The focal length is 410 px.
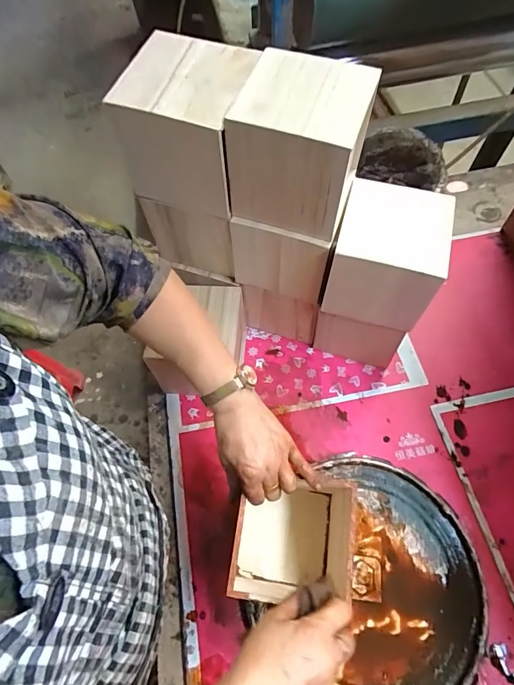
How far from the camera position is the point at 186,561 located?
551 millimetres

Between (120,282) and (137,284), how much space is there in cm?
1.6

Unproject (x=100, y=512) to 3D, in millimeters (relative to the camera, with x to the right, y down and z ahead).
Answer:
(-105, 114, 273)

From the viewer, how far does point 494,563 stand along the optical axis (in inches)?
20.61

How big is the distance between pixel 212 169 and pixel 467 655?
62.1 centimetres

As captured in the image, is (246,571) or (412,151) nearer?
(246,571)

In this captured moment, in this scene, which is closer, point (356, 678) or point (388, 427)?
point (356, 678)

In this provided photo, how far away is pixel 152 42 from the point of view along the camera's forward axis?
436 mm

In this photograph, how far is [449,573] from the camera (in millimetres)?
521

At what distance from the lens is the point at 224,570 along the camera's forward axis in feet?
1.76

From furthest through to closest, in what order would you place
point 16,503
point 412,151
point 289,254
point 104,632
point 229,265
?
point 412,151 > point 229,265 > point 289,254 > point 104,632 > point 16,503

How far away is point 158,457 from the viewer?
626 mm

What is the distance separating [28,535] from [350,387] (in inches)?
20.71

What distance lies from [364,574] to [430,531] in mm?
107

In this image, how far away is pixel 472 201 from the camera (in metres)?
0.84

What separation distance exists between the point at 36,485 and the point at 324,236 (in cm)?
37.5

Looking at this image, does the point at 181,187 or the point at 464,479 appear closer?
the point at 181,187

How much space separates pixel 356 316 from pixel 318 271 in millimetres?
86

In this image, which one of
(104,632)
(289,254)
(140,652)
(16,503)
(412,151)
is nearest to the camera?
(16,503)

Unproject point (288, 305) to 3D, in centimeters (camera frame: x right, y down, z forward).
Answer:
(4.7, -5.6, 61.6)

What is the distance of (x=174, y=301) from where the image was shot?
15.90 inches

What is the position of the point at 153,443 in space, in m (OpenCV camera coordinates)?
(-0.162, 0.158, 0.636)

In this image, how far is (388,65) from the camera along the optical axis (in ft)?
2.63
